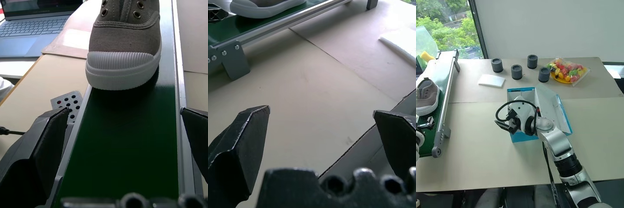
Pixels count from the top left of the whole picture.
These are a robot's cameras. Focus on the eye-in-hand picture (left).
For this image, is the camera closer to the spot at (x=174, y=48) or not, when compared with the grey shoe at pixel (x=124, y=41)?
No
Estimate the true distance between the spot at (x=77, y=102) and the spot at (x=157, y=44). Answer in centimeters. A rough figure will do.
Around 12 cm, point to point.
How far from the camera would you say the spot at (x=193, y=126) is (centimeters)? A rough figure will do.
The depth is 9 cm.
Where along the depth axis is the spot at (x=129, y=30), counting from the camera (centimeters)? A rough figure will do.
I'd say 16 cm.
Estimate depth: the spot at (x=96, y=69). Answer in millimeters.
Looks like 154 mm.
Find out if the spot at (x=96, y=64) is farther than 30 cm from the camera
No
